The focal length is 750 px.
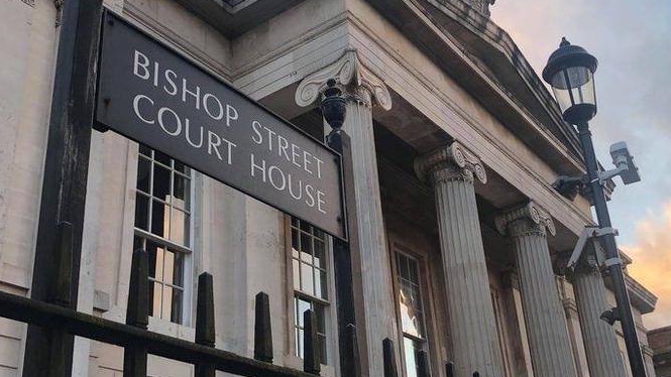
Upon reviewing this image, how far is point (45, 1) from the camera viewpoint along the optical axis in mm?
9515

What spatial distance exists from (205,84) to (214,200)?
8431mm

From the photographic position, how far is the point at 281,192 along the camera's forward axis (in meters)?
3.00

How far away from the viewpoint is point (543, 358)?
13685 millimetres

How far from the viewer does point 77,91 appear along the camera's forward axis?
2.16 meters

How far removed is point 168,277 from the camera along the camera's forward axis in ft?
33.2

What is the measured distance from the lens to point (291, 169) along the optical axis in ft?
10.2

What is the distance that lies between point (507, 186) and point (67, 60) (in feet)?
43.9

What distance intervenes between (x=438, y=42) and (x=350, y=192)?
32.5 ft

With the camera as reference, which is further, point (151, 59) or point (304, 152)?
point (304, 152)

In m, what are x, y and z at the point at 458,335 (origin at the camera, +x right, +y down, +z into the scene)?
(1.94, 2.31, 11.66)

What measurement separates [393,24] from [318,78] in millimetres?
2168

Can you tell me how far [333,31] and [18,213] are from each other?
5.22 m

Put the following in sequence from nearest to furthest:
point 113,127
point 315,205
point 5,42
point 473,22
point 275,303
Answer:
point 113,127 → point 315,205 → point 5,42 → point 275,303 → point 473,22

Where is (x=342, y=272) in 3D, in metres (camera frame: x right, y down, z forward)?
(0.03, 0.37, 3.30)

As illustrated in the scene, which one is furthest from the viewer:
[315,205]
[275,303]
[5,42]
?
[275,303]

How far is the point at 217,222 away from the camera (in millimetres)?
10965

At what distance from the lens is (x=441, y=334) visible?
16.4m

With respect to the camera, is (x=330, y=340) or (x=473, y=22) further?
(x=473, y=22)

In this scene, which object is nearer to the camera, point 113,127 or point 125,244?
point 113,127

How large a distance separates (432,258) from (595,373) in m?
4.38

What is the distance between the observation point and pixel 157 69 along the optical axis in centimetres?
252

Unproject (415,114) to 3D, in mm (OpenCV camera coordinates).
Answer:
(1318, -1224, 12317)
